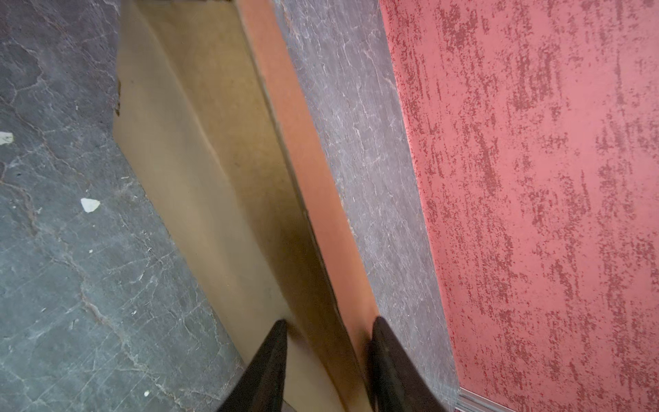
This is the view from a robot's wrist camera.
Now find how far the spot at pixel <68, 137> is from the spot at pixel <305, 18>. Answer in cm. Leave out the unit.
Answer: 27.5
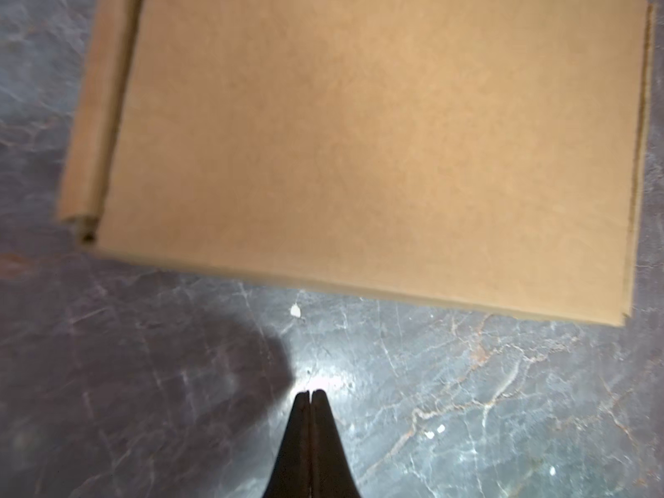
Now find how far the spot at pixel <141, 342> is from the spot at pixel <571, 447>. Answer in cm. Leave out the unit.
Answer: 25.6
